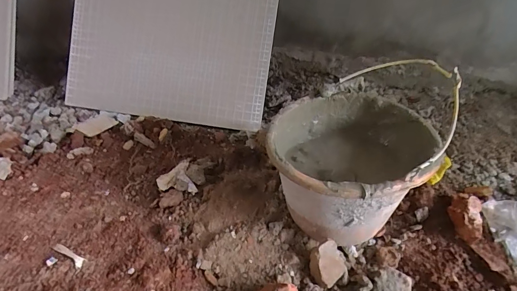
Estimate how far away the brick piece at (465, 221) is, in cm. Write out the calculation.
Edge pixels: (466, 193), (467, 243)
True size: about 9.4 cm
Size in pixels = sqrt((467 - 466)^2 + (243 - 193)^2) = 50 px
Focal length: about 340 px
Depth = focal length * true size / size in pixels = 340 * 9.4 / 50 = 63.9 cm
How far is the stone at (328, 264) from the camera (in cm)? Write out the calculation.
Edge pixels: (314, 247), (336, 282)
True size: about 6.9 cm
Size in pixels = sqrt((336 - 314)^2 + (282 - 247)^2) = 41 px
Depth = focal length * true size / size in pixels = 340 * 6.9 / 41 = 57.2 cm
